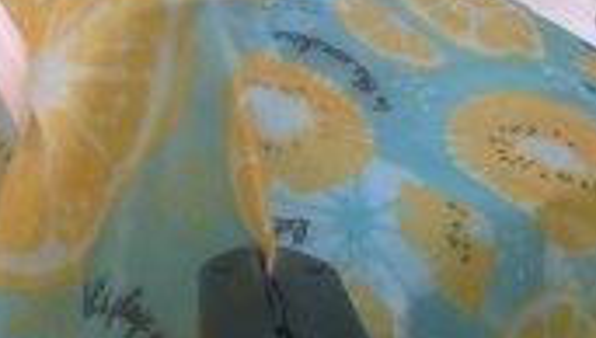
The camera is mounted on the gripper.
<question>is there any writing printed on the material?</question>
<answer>yes, there's some dark cursive lettering on it.</answer>
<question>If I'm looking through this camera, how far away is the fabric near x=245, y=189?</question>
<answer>Estimated at 0.124 metres.</answer>
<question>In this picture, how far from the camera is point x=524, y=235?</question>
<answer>0.173 metres from the camera.</answer>
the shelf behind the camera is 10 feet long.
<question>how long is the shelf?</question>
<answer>the shelf is 10 feet long.</answer>
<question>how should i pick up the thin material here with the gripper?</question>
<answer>pinch a fold gently</answer>
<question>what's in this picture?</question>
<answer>a dark gripper is up against a blue-green cloth printed with yellow and orange fruit slices and cursive words.</answer>
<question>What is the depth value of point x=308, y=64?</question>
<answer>0.190 metres, roughly.</answer>
